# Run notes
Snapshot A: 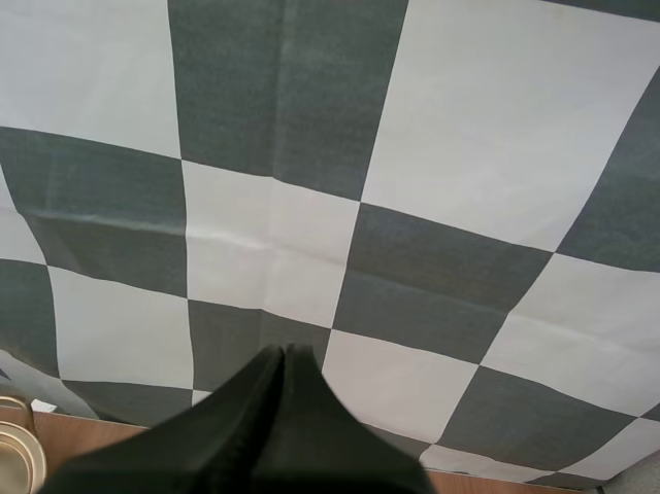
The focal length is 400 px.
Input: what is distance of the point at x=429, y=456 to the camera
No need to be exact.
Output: It's roughly 53 cm from the lens.
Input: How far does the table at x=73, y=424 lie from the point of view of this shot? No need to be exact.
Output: Maybe 52 cm.
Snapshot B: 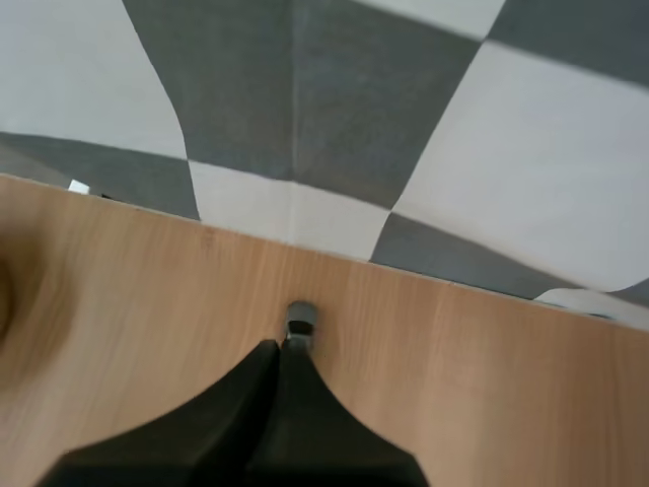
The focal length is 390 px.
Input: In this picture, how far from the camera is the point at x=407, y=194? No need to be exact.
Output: The depth is 25 cm.
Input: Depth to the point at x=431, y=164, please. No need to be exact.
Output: 21 cm from the camera.
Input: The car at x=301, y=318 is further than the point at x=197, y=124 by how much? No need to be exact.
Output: About 9 cm.
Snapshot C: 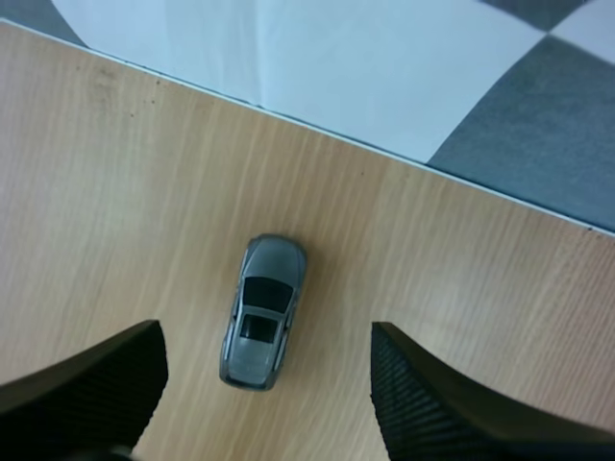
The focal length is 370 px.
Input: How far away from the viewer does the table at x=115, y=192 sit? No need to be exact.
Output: It's roughly 16 cm from the lens.
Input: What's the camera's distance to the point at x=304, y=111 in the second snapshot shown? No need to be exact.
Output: Depth: 20 cm.
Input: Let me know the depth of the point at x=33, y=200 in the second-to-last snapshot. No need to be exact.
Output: Approximately 35 cm.
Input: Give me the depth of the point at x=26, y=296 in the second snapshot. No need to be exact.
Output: Around 33 cm.
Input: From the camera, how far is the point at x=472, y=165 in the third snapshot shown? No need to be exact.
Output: 15 cm.
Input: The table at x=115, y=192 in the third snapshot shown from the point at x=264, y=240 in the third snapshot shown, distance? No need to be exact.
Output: Somewhere around 7 cm.
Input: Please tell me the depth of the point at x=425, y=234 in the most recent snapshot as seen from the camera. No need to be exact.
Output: Its depth is about 16 cm.
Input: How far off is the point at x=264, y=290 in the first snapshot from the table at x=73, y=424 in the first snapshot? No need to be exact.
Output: That's roughly 36 cm.
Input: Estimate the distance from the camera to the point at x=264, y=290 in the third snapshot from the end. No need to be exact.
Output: The point at x=264, y=290 in the third snapshot from the end sits about 39 cm away.
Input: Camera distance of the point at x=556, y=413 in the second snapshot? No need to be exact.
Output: About 33 cm from the camera.
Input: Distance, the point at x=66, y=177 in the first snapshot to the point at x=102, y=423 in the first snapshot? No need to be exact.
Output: Close to 36 cm.
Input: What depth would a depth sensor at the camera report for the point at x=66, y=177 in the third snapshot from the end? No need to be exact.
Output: 35 cm, roughly.
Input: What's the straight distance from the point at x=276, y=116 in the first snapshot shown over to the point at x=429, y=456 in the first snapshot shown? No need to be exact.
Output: approx 48 cm
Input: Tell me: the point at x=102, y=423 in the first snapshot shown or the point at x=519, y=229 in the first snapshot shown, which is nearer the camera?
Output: It looks like the point at x=519, y=229 in the first snapshot shown is nearer.
